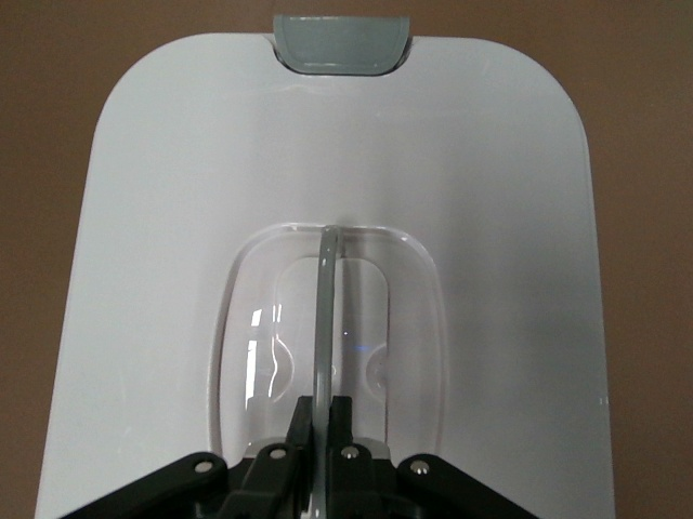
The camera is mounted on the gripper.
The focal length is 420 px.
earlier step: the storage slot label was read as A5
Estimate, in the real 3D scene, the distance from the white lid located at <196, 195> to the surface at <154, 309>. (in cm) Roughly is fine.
around 6 centimetres
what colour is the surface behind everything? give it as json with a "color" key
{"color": "brown"}
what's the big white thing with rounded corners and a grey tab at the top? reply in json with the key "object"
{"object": "a lid"}
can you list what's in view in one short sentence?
there's a white lid with a grey latch and a clear recessed panel, plus a black gripper with screws at the bottom.
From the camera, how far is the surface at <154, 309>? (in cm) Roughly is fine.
around 18 centimetres
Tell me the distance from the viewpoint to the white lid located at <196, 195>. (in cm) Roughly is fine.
around 20 centimetres
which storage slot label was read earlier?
the slot label read earlier was A5.
